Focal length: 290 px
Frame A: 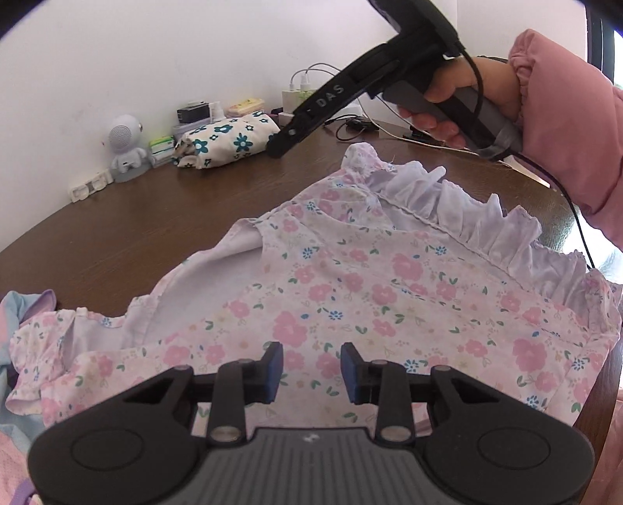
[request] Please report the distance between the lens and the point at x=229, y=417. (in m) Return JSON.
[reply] {"result_m": 0.066}
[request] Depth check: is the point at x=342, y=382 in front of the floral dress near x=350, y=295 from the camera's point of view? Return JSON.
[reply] {"result": true}
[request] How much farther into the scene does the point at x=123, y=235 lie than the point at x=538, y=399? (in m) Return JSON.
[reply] {"result_m": 0.176}
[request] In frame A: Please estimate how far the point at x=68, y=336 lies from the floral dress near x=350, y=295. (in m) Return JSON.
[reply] {"result_m": 0.229}
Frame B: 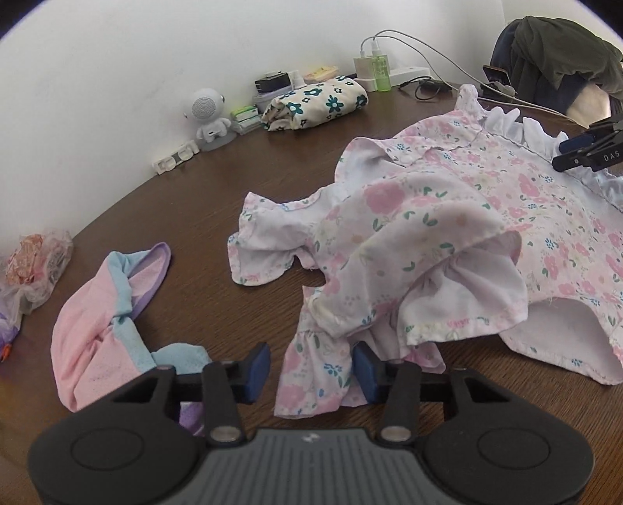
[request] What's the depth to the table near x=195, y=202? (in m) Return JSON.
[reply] {"result_m": 0.375}
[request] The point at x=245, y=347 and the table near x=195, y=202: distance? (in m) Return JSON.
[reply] {"result_m": 0.265}
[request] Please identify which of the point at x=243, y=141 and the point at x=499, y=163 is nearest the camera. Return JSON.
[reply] {"result": "point at x=499, y=163"}
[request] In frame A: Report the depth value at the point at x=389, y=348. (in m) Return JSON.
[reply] {"result_m": 0.180}
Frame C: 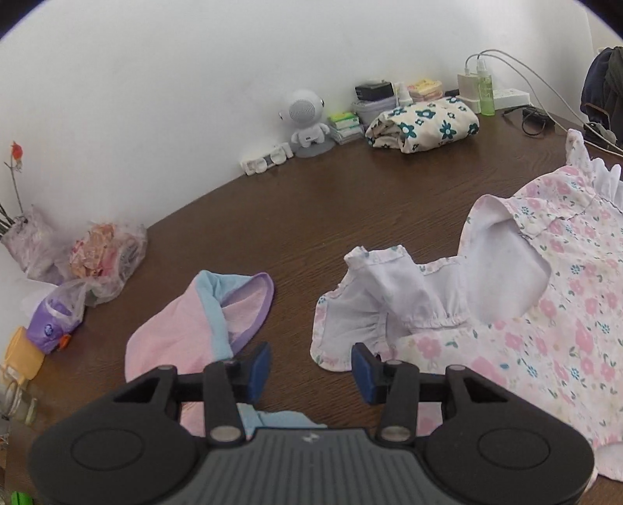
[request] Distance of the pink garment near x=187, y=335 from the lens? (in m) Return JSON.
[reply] {"result_m": 0.248}
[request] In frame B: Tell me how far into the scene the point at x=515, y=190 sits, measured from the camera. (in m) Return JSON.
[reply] {"result_m": 0.225}
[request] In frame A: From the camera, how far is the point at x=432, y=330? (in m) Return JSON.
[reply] {"result_m": 0.187}
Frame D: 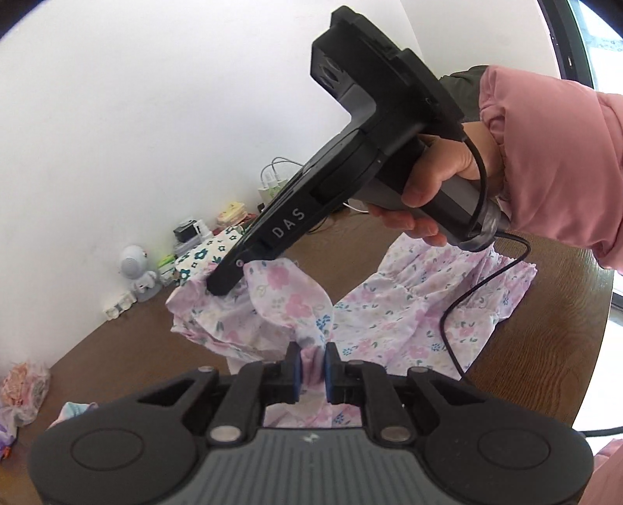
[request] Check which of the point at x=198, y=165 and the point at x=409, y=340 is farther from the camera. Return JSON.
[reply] {"result": "point at x=198, y=165"}
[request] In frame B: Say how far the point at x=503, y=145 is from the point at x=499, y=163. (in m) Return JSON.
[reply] {"result_m": 0.061}
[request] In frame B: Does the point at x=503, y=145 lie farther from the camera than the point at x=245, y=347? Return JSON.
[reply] {"result": true}
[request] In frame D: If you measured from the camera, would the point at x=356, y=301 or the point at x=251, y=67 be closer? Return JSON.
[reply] {"result": "point at x=356, y=301"}
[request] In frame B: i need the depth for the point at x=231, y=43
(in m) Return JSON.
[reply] {"result_m": 0.452}
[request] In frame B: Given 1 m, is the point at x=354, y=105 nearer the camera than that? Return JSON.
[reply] {"result": true}
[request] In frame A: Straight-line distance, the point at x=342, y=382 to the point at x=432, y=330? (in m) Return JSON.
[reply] {"result_m": 0.073}
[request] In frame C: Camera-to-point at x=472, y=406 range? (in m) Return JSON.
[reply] {"result_m": 0.062}
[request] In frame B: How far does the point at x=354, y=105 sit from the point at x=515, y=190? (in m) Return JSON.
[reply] {"result_m": 0.327}
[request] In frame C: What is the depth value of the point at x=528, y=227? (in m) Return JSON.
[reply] {"result_m": 0.228}
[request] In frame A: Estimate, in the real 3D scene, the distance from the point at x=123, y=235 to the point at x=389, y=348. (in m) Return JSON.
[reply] {"result_m": 0.335}
